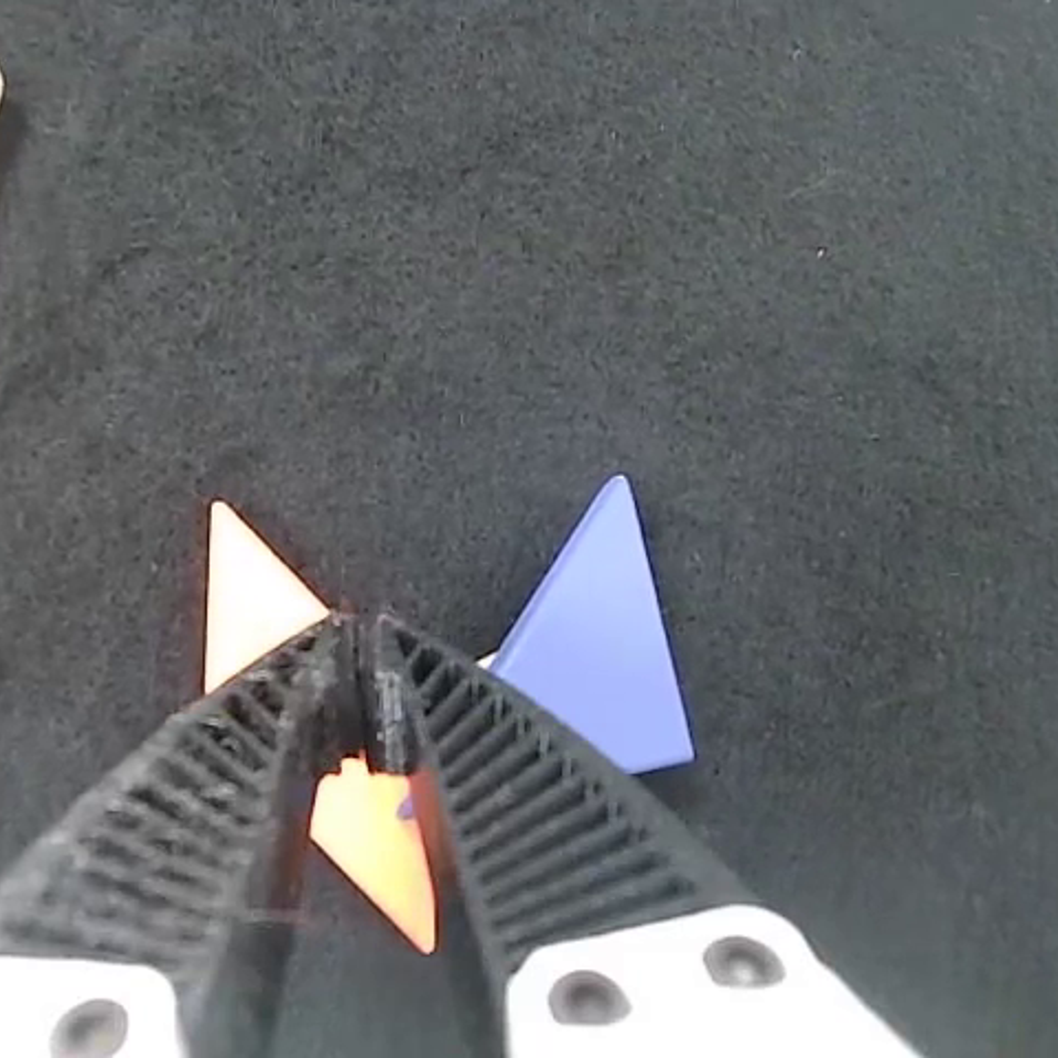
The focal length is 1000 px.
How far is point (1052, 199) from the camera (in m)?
0.22
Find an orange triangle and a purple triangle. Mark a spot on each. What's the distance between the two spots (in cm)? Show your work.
Orange triangle: pixel (263, 605), depth ≈ 16.1 cm
Purple triangle: pixel (587, 651), depth ≈ 15.8 cm
Difference in the image plane ≈ 5.2 cm
Depth difference = 16.1 - 15.8 = 0.3 cm
Straight-line distance = √(difference in the image plane² + depth difference²) = √(5.2² + 0.3²) = 5.2 cm
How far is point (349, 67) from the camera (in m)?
0.20
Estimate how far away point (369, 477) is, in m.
0.17
